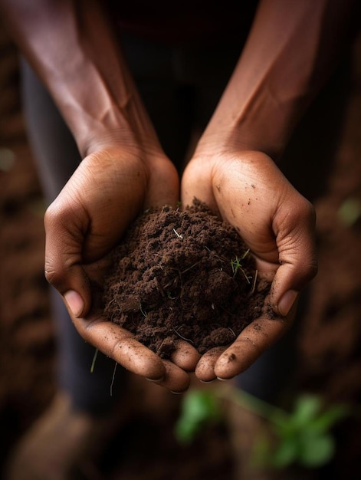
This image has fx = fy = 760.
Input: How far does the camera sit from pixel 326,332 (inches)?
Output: About 36.5in.
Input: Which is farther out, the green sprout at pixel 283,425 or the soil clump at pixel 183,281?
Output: The green sprout.
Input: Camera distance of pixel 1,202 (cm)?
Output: About 102.6cm.
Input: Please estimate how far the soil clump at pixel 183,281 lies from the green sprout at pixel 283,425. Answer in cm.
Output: About 29.2cm.
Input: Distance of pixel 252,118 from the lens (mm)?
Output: About 582mm.
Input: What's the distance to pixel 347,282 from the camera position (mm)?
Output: About 968mm.
